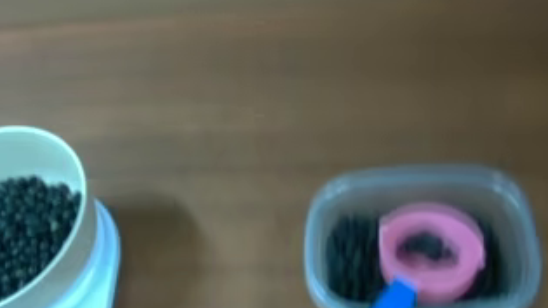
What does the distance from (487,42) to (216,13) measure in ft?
1.006

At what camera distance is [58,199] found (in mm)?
488

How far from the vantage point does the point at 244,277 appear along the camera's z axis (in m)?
0.480

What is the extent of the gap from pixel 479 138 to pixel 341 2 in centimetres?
23.7

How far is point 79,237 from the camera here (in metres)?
0.415

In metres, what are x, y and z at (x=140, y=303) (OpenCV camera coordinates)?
(-0.116, 0.130, 0.479)

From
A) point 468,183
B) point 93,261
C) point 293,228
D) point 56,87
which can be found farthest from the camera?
point 56,87

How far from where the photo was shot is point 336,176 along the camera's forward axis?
20.73 inches

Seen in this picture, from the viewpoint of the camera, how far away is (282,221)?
507mm

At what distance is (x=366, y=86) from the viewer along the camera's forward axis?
23.08 inches

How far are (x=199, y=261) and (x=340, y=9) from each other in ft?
1.101

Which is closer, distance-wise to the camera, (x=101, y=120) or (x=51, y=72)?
(x=101, y=120)

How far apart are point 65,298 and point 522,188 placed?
1.306ft

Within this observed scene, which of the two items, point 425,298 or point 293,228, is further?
point 293,228

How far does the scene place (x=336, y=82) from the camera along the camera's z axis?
0.595 m

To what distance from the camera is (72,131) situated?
60.7 cm

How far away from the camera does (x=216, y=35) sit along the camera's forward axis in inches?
26.04

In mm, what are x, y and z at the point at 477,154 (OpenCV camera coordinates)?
(188, 1, 520)

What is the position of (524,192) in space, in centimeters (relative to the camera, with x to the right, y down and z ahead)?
(22.0, 3.4, 49.0)

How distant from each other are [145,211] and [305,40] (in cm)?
25.8

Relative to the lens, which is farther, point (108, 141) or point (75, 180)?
point (108, 141)

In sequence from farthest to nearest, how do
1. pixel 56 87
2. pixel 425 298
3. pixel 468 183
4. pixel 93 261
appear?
pixel 56 87 > pixel 93 261 > pixel 468 183 > pixel 425 298

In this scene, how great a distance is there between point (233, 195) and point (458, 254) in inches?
8.37
